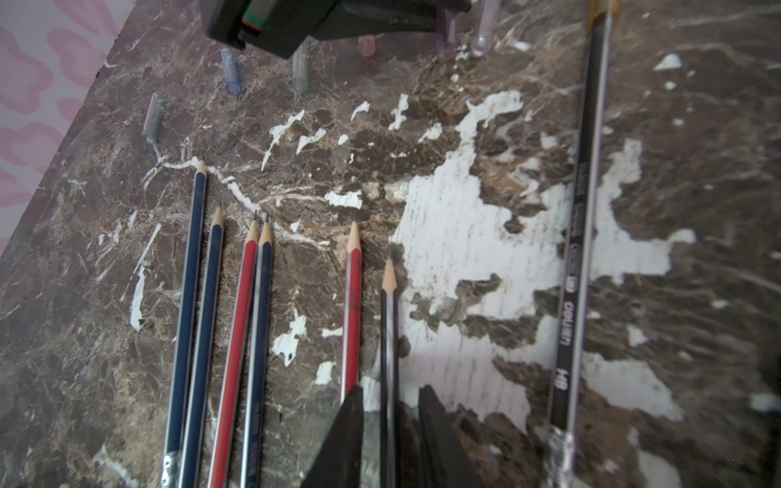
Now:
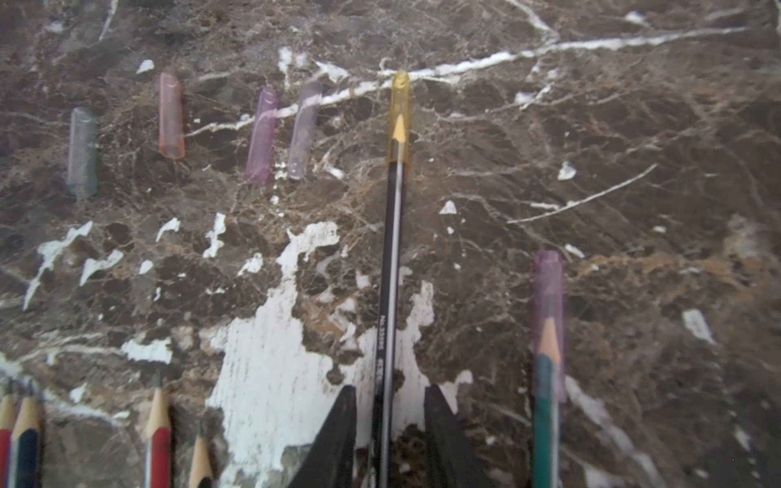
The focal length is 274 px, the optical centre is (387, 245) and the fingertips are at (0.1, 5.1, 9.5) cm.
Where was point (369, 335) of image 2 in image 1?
[554, 191]
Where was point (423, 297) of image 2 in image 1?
[627, 155]
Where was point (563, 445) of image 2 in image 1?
out of view
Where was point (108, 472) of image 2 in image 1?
[315, 280]
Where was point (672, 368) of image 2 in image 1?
out of view
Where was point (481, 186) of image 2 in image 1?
[724, 32]
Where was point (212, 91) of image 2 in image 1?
out of view
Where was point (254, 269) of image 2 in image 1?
[433, 136]
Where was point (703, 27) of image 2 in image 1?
out of view
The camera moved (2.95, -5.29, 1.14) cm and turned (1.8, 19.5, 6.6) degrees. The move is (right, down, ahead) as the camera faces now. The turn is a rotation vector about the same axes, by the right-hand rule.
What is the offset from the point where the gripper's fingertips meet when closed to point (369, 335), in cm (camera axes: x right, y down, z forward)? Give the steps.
Match in image 1: (554, 191)
Lens distortion: small
With the camera's turn undone = (554, 191) rotated by (-1.8, -19.5, -6.6) degrees = (439, 195)
Shift in y = 195 - 335 = -140 px
Pixels from centre = 195 - 245 = -50 px
Depth = (focal length * move down - pixels from centre * move ahead) / shift = (274 * (-5.29) - (-50) * 1.14) / (-140) = (-1449.46 - (-57)) / (-140) = -1392.46 / (-140) = 9.9 cm
Right of the camera ≈ -0.7 cm
Down from the camera ≈ 3.0 cm
From the fingertips = (right, down, depth) - fingertips = (-0.7, 3.0, 9.9) - (0.1, 5.1, 9.5) = (-0.8, -2.1, 0.4) cm
Between the fingers? maybe
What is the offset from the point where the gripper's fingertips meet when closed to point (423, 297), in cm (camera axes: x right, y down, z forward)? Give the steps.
Match in image 1: (627, 155)
Lens distortion: small
With the camera's turn undone = (627, 155) rotated by (-1.8, -19.5, -6.6) degrees = (487, 163)
Shift in y = 163 - 297 = -134 px
Pixels from centre = 163 - 245 = -82 px
Depth = (focal length * move down - pixels from centre * move ahead) / shift = (274 * (-5.29) - (-82) * 1.14) / (-134) = (-1449.46 - (-93.48)) / (-134) = -1355.98 / (-134) = 10.1 cm
Right of the camera = (x - centre x) * depth / focal length = (423 - 387) * 10.1 / 274 = 1.3 cm
Down from the camera = (y - centre y) * depth / focal length = (297 - 245) * 10.1 / 274 = 1.9 cm
From the fingertips = (right, down, depth) - fingertips = (1.3, 1.9, 10.1) - (0.1, 5.1, 9.5) = (1.2, -3.2, 0.6) cm
Between the fingers? no
